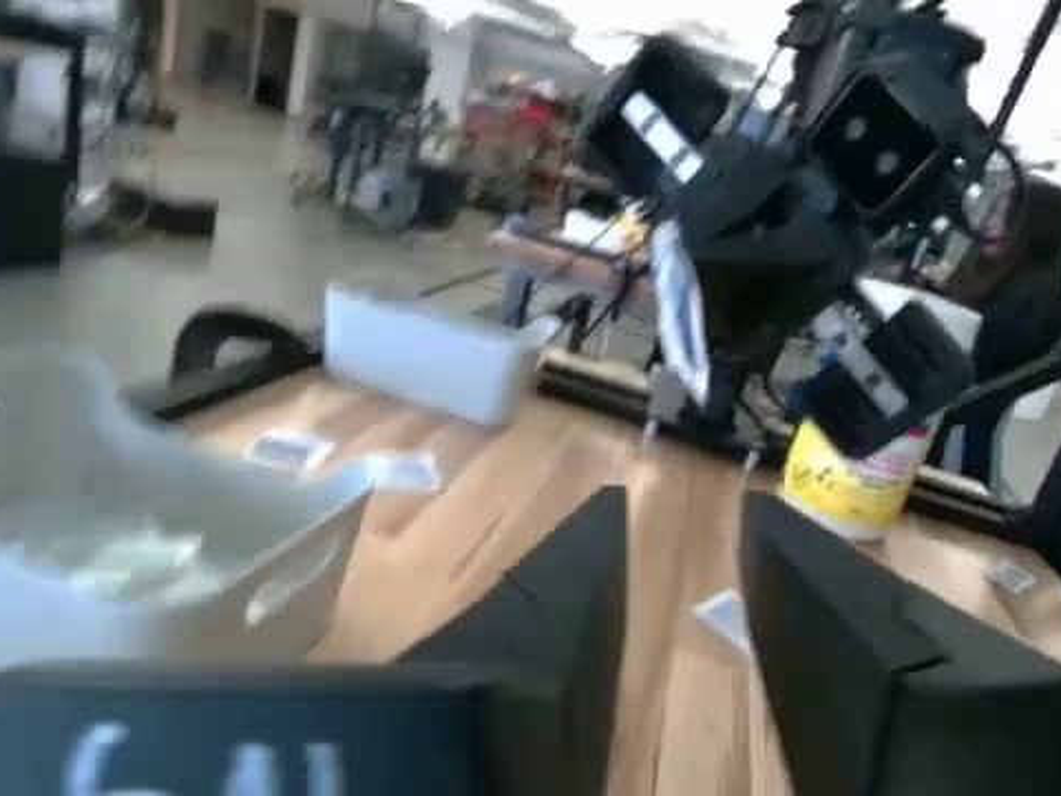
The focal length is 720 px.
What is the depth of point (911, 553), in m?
0.640
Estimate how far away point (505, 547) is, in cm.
46.2
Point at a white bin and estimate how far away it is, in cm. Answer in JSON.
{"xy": [54, 476], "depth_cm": 37.3}
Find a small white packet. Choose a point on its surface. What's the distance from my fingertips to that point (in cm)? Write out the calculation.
Where the fingertips would meet: at (697, 533), depth ~ 11.0 cm
Small white packet: at (288, 452), depth ~ 49.9 cm
Forward = object depth - fingertip depth = 49.9 - 11.0 = 38.9 cm
Right of the fingertips ~ -24.9 cm
Down from the fingertips ~ 1.2 cm
Total distance = sqrt(forward**2 + right**2 + down**2) = sqrt(38.9**2 + (-24.9)**2 + 1.2**2) = 46.2 cm
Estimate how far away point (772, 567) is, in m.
0.087
